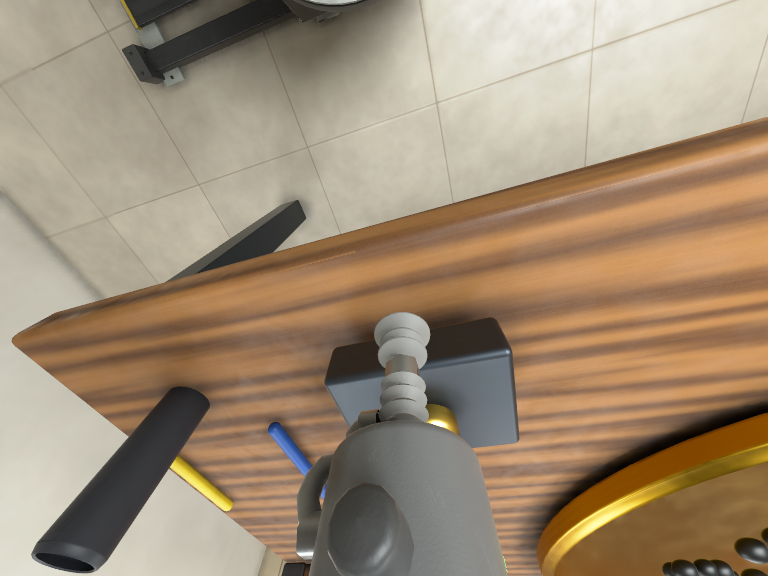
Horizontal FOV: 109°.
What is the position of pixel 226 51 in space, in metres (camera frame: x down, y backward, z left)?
(-0.634, -0.737, 0.422)

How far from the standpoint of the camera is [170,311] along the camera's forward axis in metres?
0.277

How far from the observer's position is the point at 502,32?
69.3 centimetres

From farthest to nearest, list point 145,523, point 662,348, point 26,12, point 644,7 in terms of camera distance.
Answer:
point 145,523 → point 26,12 → point 644,7 → point 662,348

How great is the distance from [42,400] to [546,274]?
154.5 centimetres

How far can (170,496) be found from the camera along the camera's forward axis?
1.265 metres

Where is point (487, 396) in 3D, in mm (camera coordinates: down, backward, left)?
(87, -220, -83)

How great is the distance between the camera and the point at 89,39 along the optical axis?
0.737m

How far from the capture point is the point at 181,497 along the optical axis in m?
1.310

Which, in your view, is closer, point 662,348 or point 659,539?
point 662,348

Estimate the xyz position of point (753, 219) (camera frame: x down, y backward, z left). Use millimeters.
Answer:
(-52, -207, -278)

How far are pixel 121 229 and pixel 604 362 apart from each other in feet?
4.688

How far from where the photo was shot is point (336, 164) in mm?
866

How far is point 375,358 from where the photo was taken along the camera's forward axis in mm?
228

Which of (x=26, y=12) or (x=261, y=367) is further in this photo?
(x=26, y=12)

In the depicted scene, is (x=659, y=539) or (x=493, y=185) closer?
(x=659, y=539)

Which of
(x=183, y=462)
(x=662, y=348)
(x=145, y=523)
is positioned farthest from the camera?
(x=145, y=523)

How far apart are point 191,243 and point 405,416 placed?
3.974 ft

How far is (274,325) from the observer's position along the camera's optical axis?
0.280 metres

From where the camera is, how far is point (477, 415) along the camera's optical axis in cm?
23.2

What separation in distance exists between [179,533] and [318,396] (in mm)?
1617

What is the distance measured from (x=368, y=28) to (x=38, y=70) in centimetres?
94.2

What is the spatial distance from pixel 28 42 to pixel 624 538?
1.764m
